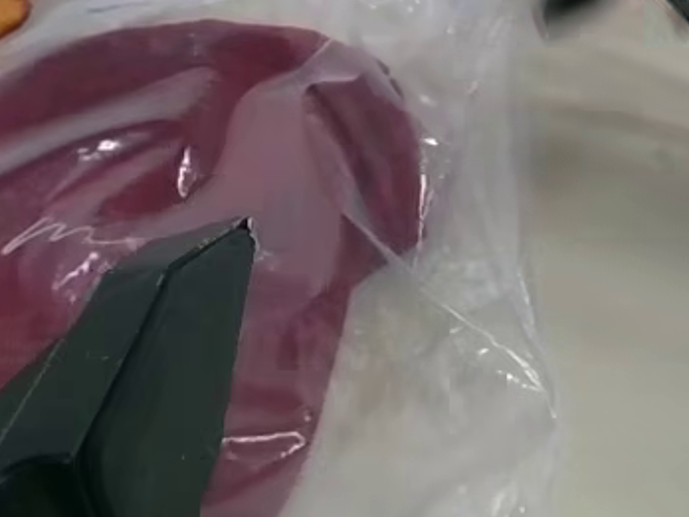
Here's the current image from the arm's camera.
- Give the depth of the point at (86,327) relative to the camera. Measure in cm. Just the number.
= 7.4
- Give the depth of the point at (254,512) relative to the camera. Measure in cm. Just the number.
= 20.7
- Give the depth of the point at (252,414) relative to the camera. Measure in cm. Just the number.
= 21.3
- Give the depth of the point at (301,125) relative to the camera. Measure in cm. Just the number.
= 26.0
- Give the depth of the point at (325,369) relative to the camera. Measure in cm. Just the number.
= 23.1
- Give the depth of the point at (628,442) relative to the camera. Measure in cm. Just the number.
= 23.7
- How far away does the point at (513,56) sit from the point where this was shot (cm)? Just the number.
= 36.1
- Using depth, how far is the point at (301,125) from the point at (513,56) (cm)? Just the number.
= 14.7
